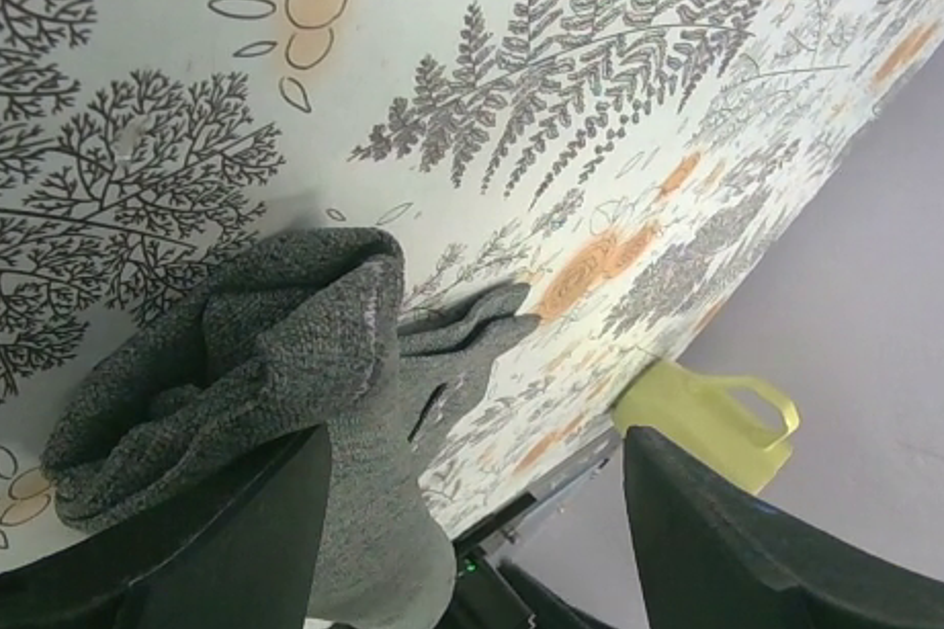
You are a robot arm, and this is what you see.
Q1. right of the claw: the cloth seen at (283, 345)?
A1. no

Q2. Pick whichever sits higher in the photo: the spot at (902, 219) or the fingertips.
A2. the spot at (902, 219)

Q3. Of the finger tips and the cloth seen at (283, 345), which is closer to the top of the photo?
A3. the cloth seen at (283, 345)

